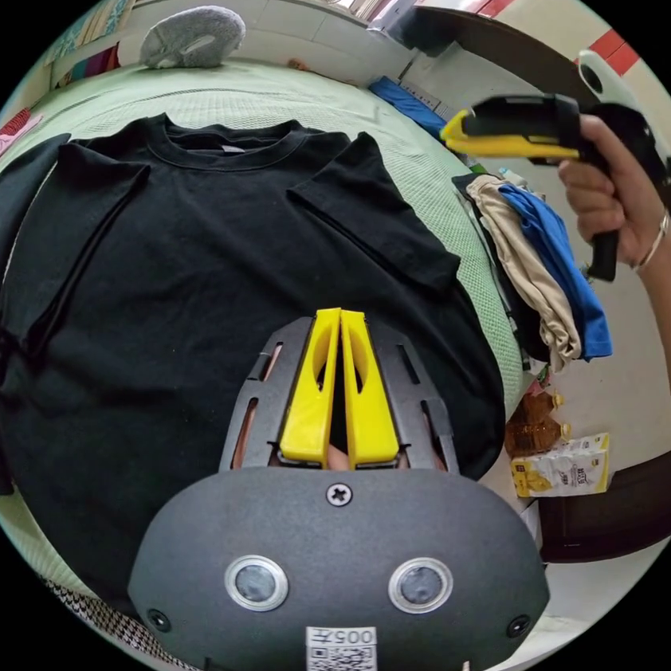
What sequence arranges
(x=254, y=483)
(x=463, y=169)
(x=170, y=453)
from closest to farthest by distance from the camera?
(x=254, y=483)
(x=170, y=453)
(x=463, y=169)

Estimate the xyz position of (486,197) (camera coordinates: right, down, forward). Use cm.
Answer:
(29.5, -26.8, 32.6)

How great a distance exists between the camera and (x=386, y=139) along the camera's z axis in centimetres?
42.8

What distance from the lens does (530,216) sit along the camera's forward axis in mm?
253

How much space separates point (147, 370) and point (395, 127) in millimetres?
926

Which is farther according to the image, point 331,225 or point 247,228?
point 331,225

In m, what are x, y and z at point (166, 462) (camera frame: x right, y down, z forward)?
(-0.105, 0.080, 0.104)

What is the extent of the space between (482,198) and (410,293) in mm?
342

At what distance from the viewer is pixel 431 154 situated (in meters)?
0.540

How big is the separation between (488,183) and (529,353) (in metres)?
0.340

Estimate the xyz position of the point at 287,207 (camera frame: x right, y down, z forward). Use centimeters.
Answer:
(-5.0, -12.9, 20.3)

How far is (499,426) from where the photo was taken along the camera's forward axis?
8.43 inches

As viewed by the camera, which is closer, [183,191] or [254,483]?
[254,483]

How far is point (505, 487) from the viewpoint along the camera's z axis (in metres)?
0.917

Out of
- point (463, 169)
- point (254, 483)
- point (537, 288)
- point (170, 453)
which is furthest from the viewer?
point (463, 169)

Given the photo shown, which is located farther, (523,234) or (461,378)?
(523,234)

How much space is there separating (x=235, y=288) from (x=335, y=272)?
0.285 ft

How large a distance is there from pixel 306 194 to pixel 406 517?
0.873 feet

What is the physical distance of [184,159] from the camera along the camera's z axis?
17.0 cm

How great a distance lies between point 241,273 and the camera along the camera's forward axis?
0.543 feet

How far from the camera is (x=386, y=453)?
6.5cm

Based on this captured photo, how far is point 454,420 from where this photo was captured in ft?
0.600
